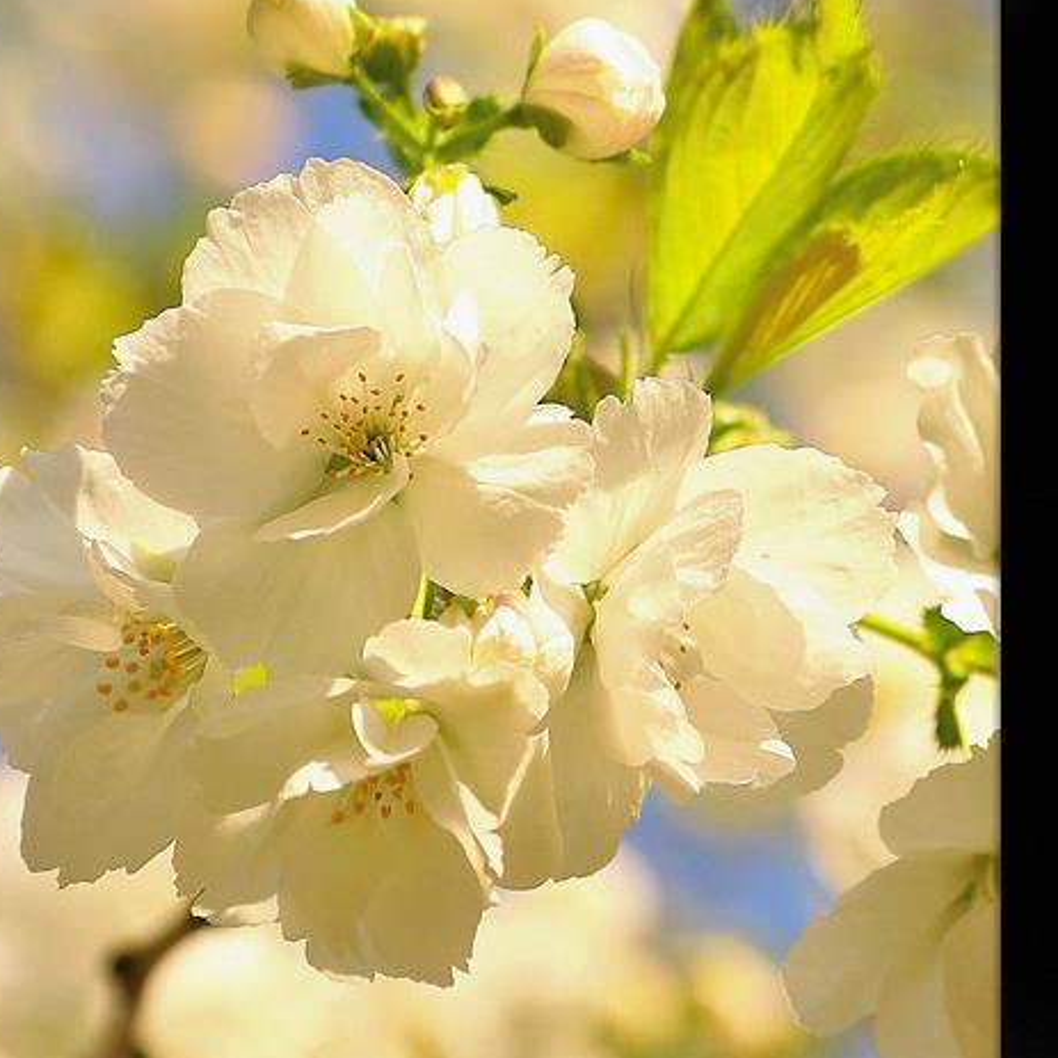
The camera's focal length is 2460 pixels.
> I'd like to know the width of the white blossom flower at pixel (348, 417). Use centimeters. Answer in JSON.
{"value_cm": 4.3}
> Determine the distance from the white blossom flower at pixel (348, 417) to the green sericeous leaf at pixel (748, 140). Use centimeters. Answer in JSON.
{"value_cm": 6.9}
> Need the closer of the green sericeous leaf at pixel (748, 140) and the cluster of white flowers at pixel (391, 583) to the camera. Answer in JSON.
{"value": "cluster of white flowers"}
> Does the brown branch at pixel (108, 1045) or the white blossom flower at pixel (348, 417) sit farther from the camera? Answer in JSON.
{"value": "brown branch"}
